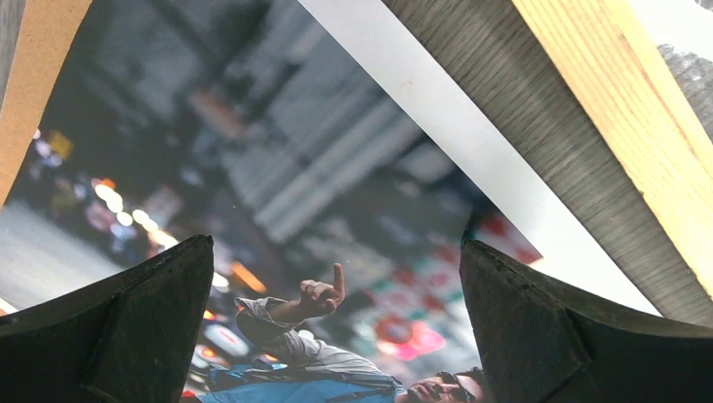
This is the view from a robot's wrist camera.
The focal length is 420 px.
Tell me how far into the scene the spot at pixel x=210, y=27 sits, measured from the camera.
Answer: Roughly 12.7cm.
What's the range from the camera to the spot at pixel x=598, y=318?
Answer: Estimated at 7.7cm.
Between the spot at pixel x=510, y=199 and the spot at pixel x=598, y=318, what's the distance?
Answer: About 6.5cm, straight-line.
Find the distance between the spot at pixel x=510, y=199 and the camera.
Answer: The camera is 13.8cm from the spot at pixel x=510, y=199.
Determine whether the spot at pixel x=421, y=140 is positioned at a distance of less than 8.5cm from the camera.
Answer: No
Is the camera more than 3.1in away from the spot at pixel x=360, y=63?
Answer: Yes
